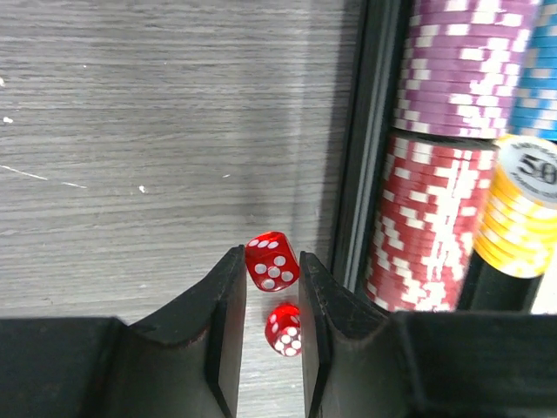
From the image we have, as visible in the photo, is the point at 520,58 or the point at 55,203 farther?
the point at 55,203

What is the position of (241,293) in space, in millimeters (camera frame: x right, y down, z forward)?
(-13, 30, 133)

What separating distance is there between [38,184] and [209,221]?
7.2cm

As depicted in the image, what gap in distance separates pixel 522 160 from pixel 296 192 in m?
0.092

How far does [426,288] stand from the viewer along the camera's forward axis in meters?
0.142

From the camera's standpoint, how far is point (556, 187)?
14.2 cm

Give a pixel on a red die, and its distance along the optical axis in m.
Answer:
(272,263), 0.146 m

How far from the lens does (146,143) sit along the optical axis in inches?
6.13

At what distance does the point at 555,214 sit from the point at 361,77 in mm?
89

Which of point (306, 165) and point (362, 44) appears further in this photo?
point (306, 165)

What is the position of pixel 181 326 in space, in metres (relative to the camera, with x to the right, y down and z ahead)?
(-0.018, 0.022, 0.070)

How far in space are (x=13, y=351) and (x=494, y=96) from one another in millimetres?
134

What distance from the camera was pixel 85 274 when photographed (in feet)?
0.566

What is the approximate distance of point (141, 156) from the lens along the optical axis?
0.157 m

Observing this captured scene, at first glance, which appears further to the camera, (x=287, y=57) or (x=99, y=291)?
(x=99, y=291)

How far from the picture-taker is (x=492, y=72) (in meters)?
0.115

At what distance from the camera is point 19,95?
0.469 feet

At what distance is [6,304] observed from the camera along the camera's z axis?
0.566 feet
